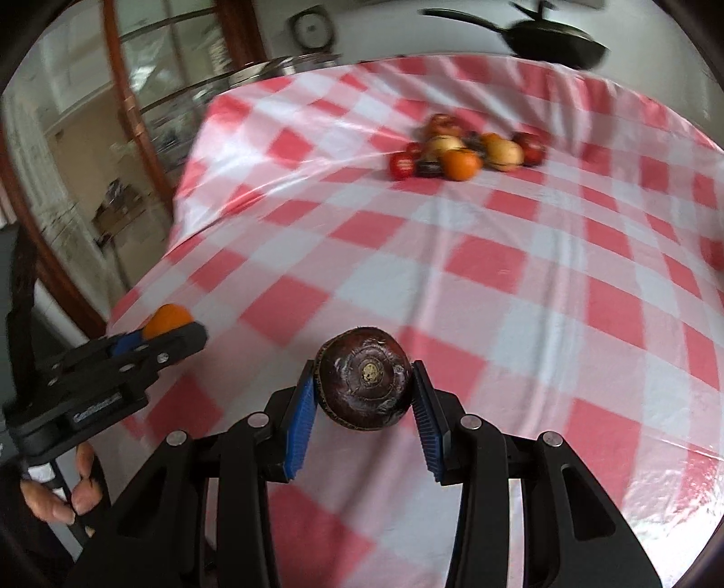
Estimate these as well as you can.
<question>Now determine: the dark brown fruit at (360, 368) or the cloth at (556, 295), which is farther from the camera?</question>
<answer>The more distant is the cloth.</answer>
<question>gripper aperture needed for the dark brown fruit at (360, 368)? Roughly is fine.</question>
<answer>About 38 millimetres across.</answer>
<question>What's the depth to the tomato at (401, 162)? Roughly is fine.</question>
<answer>About 303 millimetres from the camera.</answer>
